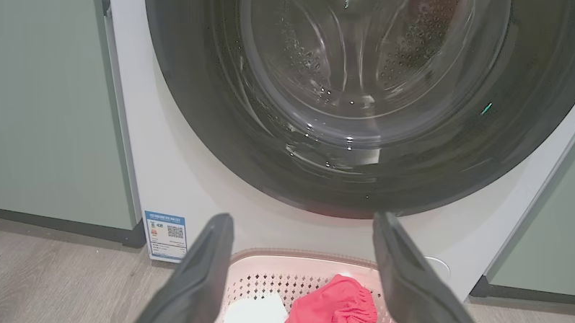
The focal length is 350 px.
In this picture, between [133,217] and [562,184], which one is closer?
[562,184]

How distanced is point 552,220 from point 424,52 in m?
0.359

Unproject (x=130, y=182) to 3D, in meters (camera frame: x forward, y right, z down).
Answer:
(0.599, -0.258, 0.036)

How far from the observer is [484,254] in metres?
0.574

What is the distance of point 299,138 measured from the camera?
19.31 inches

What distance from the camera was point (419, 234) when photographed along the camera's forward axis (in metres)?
0.560

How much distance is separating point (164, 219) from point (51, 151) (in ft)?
0.659

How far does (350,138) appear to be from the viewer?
516 mm

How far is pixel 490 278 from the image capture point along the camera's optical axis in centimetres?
62.8

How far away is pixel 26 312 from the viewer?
593 mm

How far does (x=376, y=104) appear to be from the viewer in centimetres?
49.8

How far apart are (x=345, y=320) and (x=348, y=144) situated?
264 mm

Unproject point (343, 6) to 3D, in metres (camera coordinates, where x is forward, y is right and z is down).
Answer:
(0.447, 0.068, -0.187)

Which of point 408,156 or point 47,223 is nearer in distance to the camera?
point 408,156

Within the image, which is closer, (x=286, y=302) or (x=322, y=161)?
(x=322, y=161)

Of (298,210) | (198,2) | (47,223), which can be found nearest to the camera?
(198,2)

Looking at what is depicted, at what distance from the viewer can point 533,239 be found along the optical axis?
561 mm

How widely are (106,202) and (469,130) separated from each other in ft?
1.921

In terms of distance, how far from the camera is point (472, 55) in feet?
1.409

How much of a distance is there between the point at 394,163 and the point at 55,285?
25.16 inches

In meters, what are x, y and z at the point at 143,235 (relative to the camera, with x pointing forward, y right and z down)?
(0.691, -0.279, 0.144)

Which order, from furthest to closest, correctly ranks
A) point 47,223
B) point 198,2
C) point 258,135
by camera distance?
point 47,223 > point 258,135 > point 198,2

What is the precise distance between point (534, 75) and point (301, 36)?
28.2 cm
